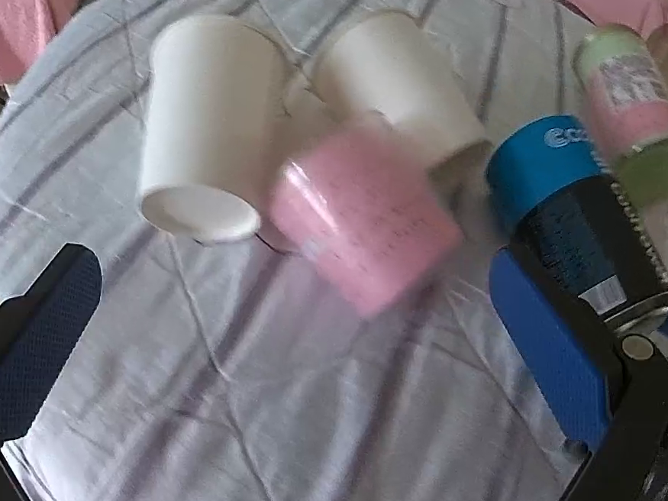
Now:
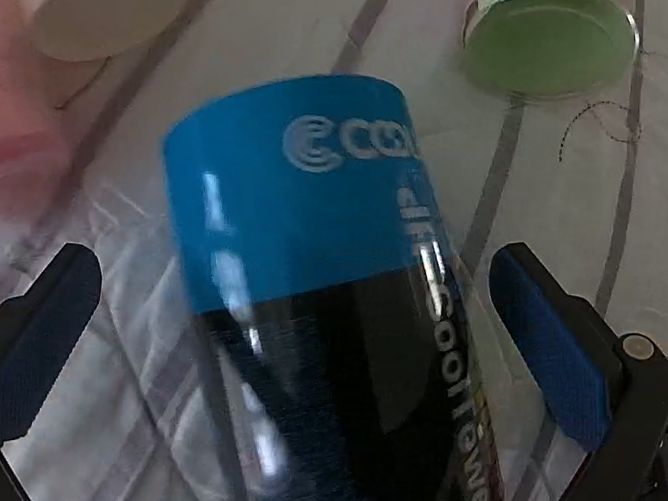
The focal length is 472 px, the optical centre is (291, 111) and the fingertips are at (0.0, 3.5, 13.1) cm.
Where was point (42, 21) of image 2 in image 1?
[432, 174]
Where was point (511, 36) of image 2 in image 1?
[640, 169]
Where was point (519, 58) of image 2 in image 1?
[642, 181]
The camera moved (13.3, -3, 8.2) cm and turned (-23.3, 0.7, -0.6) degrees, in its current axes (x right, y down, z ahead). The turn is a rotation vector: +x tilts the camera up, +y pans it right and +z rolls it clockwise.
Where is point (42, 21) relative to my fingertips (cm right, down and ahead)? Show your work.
Same point in image 1: (432, 174)
Lens distortion: too large to triangulate
Estimated depth: about 11.8 cm
Right of the camera: about -7.0 cm
Down from the camera: about -2.5 cm
From the fingertips = (right, down, depth) - fingertips = (-7.0, -2.5, 11.8) - (0.0, 3.5, 13.1) = (-7.0, -6.0, -1.3) cm
Would the fingertips close on that exact spot? no
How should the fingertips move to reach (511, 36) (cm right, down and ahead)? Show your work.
Same point in image 1: (640, 169)
Lens distortion: too large to triangulate
Estimated depth: about 13.6 cm
Right of the camera: about 6.9 cm
Down from the camera: about -2.4 cm
From the fingertips = (right, down, depth) - fingertips = (6.9, -2.4, 13.6) - (0.0, 3.5, 13.1) = (6.9, -5.9, 0.5) cm
Would the fingertips close on that exact spot? no
